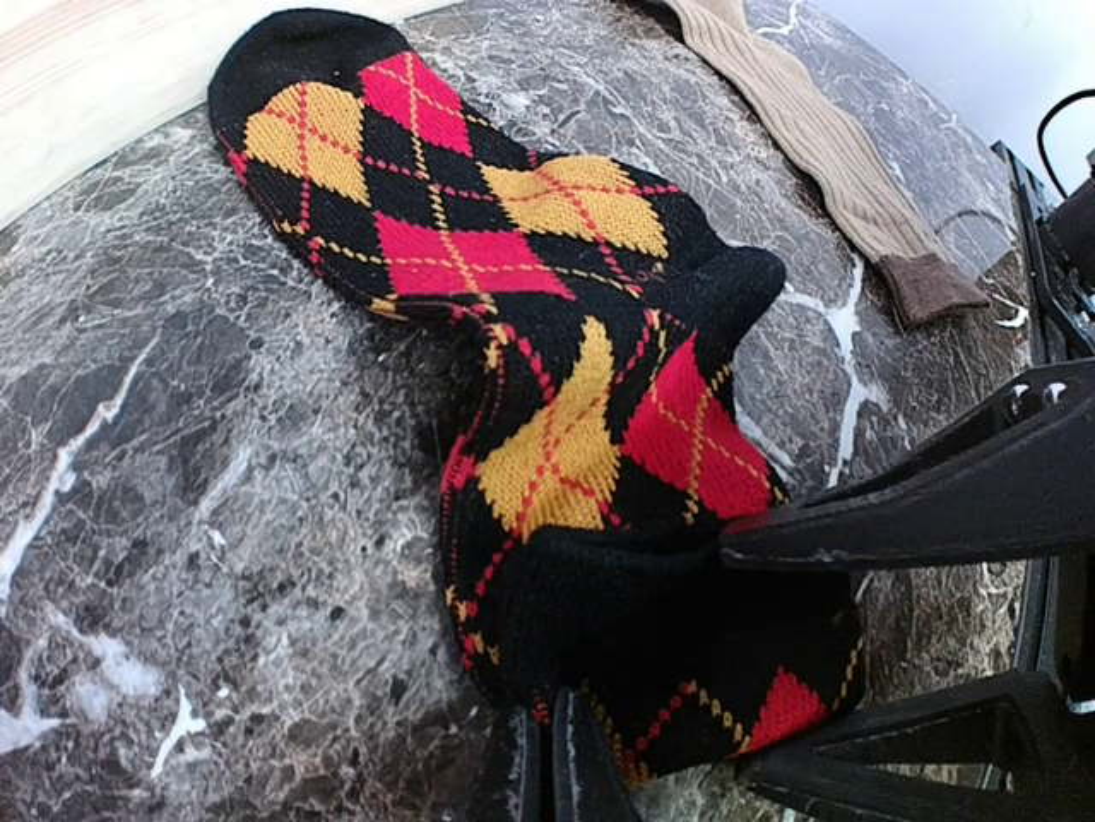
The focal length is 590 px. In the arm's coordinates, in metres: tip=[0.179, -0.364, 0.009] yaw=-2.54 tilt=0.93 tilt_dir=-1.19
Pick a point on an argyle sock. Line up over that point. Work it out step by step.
Argyle sock: at (603, 463)
Spot straight below the gripper: (535, 722)
Gap right in the picture ≈ 0.011 m
Gap up in the picture ≈ 0.050 m
Picture right, in the arm's axes = (cos(yaw), sin(yaw)) = (cos(-2.54), sin(-2.54)) = (-0.824, -0.566)
Picture up, in the arm's axes = (-sin(yaw), cos(yaw)) = (0.566, -0.824)
Move = gap right * picture right + gap up * picture up = 0.011 * (-0.824, -0.566) + 0.050 * (0.566, -0.824) = (0.019, -0.047) m
New position = tip + move = (0.179, -0.364) + (0.019, -0.047) = (0.198, -0.411) m
Distance to move = sqrt(0.019^2 + (-0.047)^2) = 0.051 m
Lined up to begin with (within 0.02 m)? 0.051 >= 0.02, so no
